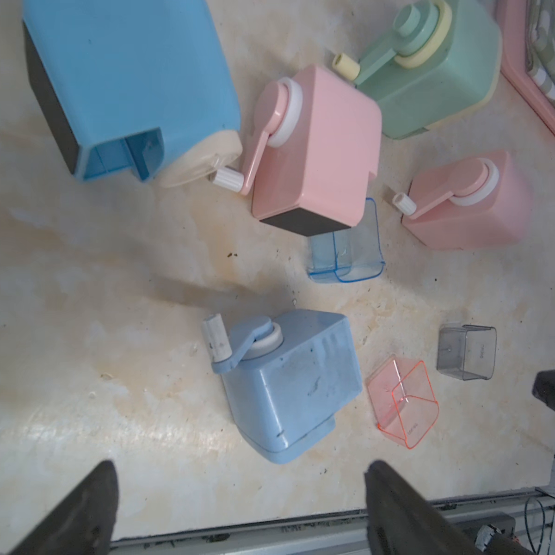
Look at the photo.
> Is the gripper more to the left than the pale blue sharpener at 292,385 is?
yes
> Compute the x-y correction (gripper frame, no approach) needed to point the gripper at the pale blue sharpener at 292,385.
It's 3.2 centimeters to the right and 2.9 centimeters down in the gripper's frame.
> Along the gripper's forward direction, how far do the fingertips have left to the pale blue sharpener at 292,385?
Something like 6.8 centimeters.
